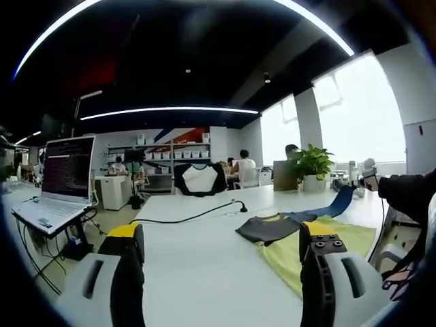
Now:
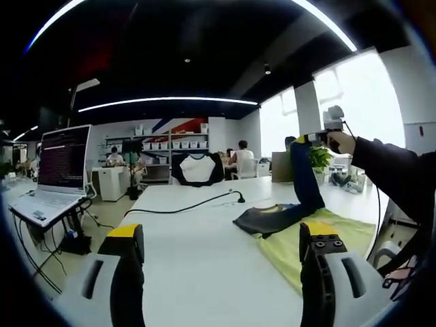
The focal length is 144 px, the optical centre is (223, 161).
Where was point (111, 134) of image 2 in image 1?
[113, 143]
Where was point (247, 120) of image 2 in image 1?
[248, 129]
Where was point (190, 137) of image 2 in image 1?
[192, 147]
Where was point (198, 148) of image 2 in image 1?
[200, 157]
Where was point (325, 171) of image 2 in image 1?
[326, 178]
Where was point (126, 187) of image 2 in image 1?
[128, 196]
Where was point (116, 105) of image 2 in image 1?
[119, 115]
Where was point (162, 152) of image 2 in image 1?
[164, 162]
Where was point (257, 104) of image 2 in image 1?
[258, 113]
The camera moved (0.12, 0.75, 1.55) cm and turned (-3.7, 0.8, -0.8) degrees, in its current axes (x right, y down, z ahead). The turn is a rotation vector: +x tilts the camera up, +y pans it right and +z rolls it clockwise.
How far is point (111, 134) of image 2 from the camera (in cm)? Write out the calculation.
In image 1: (113, 143)
Lens distortion: too large to triangulate
Estimated depth ≈ 438.6 cm
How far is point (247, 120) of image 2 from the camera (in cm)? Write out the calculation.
In image 1: (248, 129)
Lens distortion: small
Corrected for the turn = (248, 129) rotated by (3.7, -0.8, 0.8) degrees = (247, 120)
Disparity in x = 247 - 247 = 0 px, too small to triangulate
Estimated depth ≈ 537.0 cm
